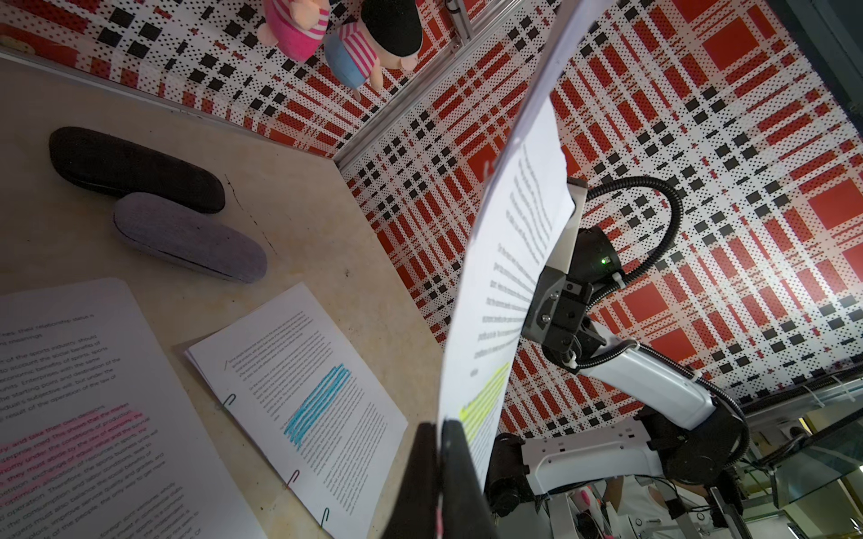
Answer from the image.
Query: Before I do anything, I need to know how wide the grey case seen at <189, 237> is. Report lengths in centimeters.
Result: 6.2 cm.
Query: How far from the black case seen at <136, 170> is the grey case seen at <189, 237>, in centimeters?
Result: 8.7 cm.
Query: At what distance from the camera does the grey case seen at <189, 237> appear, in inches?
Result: 13.7 in.
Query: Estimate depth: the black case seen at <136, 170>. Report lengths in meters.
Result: 0.339 m.
